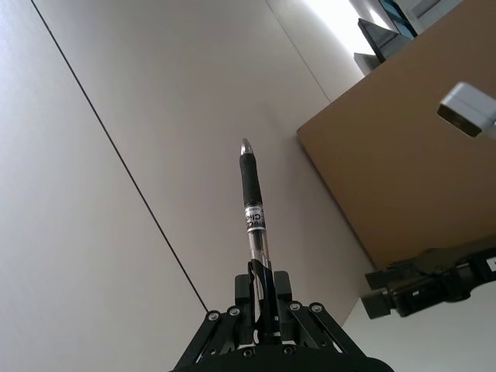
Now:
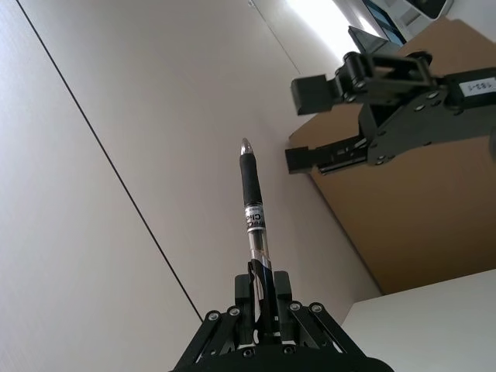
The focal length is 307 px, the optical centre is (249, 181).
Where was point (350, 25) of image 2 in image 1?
[360, 18]
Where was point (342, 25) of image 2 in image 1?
[352, 19]
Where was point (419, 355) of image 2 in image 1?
[423, 351]
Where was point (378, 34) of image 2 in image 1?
[388, 27]
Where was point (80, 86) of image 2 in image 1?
[89, 80]
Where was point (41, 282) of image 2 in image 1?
[53, 273]
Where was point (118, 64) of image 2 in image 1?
[127, 58]
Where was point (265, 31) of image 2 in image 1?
[274, 24]
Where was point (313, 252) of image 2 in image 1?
[319, 247]
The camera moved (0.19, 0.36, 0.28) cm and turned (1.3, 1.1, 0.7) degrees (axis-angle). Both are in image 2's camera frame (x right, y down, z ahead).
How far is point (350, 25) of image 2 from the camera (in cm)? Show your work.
In image 1: (360, 18)
Lens distortion: small
Corrected for the turn = (360, 18) rotated by (-1.3, -1.1, -0.7) degrees = (350, 27)
Shift in y = 27 - 25 = 2 px, too small to triangulate
Depth by eye ≈ 184.8 cm
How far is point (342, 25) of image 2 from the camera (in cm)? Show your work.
In image 1: (352, 19)
Lens distortion: small
Corrected for the turn = (352, 19) rotated by (-1.3, -1.1, -0.7) degrees = (342, 28)
Shift in y = 28 - 25 = 3 px, too small to triangulate
Depth by eye ≈ 182.0 cm
